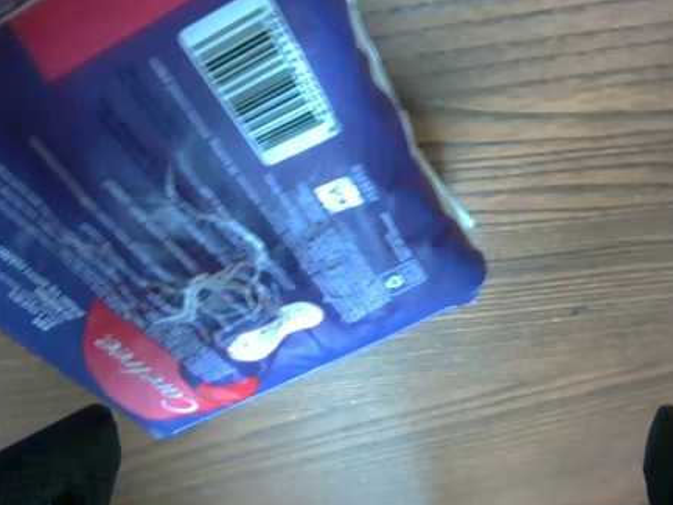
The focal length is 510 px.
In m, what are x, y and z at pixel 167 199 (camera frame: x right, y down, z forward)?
(-0.038, -0.012, 0.115)

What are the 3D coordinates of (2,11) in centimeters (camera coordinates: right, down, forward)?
(-6.1, -4.4, 9.7)

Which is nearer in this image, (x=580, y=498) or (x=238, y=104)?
(x=238, y=104)

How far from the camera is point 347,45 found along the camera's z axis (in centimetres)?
10.3

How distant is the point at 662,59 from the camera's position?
0.164 m

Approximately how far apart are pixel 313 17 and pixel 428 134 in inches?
3.39

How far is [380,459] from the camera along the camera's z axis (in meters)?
0.304

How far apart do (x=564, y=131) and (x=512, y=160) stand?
21 mm

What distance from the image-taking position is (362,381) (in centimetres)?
25.6

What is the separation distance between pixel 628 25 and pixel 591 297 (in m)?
0.126

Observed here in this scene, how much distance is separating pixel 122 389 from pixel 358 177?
0.100 m

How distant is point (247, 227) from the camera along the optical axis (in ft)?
0.402

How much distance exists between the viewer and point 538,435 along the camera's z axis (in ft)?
1.006

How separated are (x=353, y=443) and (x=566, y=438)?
0.140 meters

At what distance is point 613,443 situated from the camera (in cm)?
32.4

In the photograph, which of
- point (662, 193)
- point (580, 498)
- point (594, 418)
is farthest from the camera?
point (580, 498)

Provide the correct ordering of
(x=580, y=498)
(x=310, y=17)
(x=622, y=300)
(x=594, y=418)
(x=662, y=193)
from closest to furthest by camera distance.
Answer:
(x=310, y=17) → (x=662, y=193) → (x=622, y=300) → (x=594, y=418) → (x=580, y=498)

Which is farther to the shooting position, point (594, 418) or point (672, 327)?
point (594, 418)

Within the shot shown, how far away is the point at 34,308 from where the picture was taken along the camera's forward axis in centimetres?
13.4

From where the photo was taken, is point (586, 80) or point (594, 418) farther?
point (594, 418)

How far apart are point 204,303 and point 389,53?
0.094 m

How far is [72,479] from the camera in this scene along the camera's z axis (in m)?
0.083

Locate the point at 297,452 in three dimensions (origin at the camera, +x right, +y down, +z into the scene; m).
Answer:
(-0.022, 0.115, 0.291)
